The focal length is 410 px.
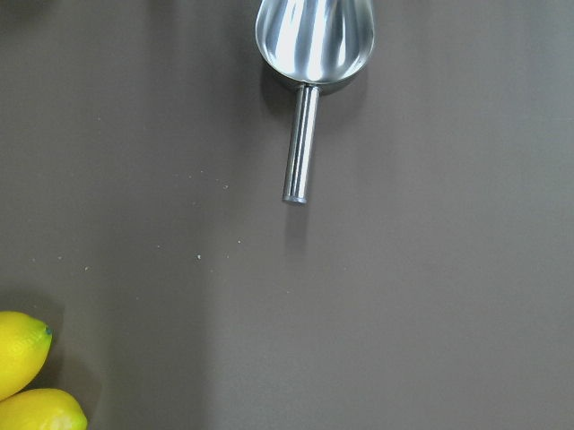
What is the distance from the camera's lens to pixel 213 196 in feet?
1.196

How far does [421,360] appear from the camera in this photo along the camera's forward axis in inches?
14.35

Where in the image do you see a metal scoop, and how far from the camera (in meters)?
(314, 40), 0.353 meters

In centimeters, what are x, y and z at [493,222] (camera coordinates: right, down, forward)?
(18.4, 0.8, 37.1)

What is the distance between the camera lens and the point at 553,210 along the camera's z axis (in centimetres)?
37.3

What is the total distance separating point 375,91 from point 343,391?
0.877 ft

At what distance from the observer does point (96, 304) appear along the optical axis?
1.173ft

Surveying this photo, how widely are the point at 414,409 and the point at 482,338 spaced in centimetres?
8.7

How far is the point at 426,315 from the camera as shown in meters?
0.366

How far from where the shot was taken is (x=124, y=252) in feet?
1.182

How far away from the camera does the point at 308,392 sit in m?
0.360

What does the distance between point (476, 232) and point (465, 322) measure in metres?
0.081

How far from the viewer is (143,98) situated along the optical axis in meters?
0.366

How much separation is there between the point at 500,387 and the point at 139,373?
31.6cm

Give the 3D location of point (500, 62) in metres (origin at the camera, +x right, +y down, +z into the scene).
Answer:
(0.193, -0.138, 0.377)
